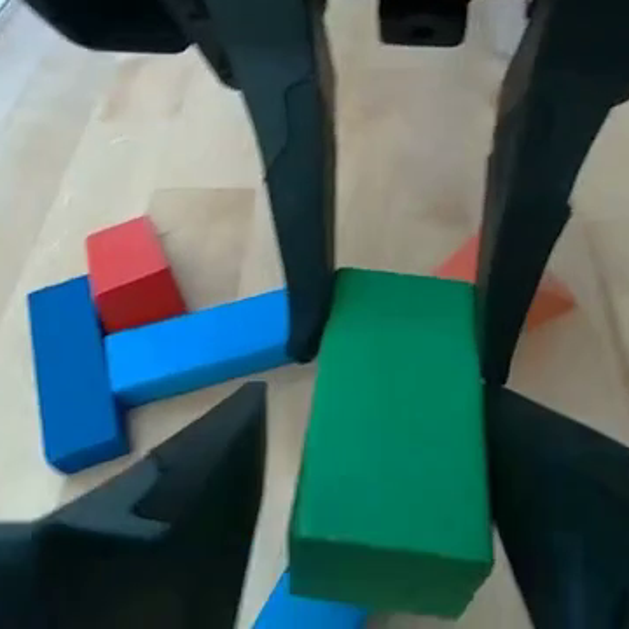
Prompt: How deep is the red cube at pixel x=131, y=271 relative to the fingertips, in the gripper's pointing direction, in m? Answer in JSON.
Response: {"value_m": 0.102}

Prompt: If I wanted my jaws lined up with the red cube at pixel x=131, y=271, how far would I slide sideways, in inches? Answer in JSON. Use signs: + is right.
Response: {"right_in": -3.0}

